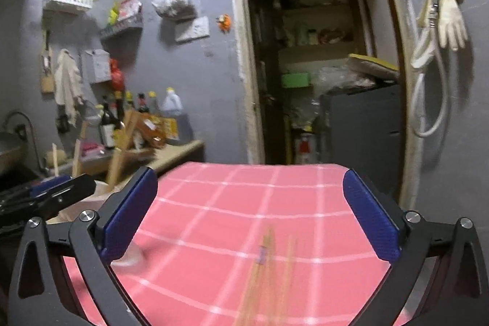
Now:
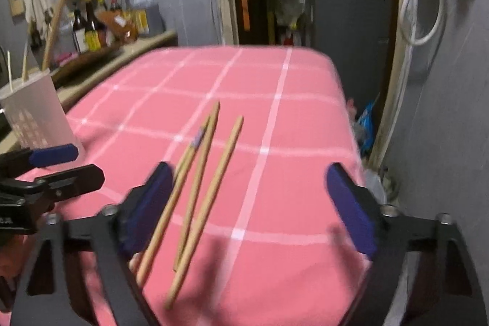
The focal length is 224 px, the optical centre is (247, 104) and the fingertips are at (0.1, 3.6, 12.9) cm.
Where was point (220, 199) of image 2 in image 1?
[292, 300]
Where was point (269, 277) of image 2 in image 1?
out of view
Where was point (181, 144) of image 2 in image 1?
[247, 260]
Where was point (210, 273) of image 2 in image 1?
out of view
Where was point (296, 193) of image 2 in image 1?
[349, 287]
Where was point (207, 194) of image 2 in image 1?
[280, 297]
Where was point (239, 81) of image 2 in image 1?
[284, 203]
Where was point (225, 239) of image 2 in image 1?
[303, 325]
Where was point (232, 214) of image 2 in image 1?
[304, 308]
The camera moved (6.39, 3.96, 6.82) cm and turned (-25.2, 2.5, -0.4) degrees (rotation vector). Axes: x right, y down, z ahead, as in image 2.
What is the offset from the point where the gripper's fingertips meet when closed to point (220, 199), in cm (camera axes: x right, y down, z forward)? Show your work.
Match in image 1: (292, 300)
Lens distortion: too large to triangulate
Estimated depth ≈ 18.5 cm
Right of the camera ≈ -2.4 cm
Down from the camera ≈ 8.5 cm
Offset = (right, down, depth) − fingertips = (-2.4, 8.5, 18.5) − (0.1, 3.6, 12.9) = (-2.5, 4.9, 5.6) cm
Between the fingers? no
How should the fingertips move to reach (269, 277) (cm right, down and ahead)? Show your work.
Match in image 1: out of view, so can't triangulate
Estimated depth ≈ 11.7 cm
Right of the camera ≈ 1.5 cm
Down from the camera ≈ 11.7 cm
Offset = (right, down, depth) − fingertips = (1.5, 11.7, 11.7) − (0.1, 3.6, 12.9) = (1.4, 8.1, -1.2) cm
Between the fingers? no
